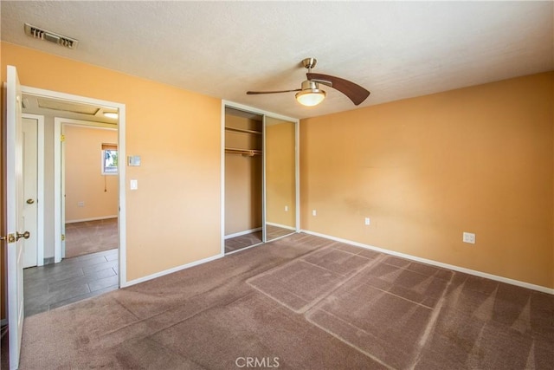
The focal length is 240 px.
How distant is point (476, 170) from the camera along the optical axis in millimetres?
3127

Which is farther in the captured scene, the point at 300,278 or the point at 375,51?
the point at 300,278

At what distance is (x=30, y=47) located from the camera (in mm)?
2174

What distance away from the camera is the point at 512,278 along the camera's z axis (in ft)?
9.59

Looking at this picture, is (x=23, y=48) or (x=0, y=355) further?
(x=23, y=48)

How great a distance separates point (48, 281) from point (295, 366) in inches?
129

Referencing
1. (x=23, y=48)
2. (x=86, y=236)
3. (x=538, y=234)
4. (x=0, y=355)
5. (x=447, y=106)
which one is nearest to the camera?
(x=0, y=355)

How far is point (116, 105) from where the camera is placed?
2.72 meters

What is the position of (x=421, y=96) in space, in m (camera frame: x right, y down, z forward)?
(2.16, -1.32, 3.54)

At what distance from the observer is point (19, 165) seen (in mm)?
1908

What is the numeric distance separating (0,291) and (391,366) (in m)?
3.35

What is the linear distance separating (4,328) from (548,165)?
5725 millimetres

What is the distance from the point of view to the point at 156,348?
186 cm

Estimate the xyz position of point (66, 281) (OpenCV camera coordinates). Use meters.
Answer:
(-2.66, 1.21, 2.98)

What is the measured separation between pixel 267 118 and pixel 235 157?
1080mm

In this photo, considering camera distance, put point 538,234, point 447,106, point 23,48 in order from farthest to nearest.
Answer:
point 447,106, point 538,234, point 23,48

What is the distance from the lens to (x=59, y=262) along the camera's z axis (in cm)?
358

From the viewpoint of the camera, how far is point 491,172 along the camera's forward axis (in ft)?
9.93

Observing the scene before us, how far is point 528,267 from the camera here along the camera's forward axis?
2.82 m

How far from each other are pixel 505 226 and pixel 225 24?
152 inches

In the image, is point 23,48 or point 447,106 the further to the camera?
point 447,106

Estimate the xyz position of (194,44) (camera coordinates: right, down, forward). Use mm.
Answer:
(-745, -1264, 2127)

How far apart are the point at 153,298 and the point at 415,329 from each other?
263 centimetres
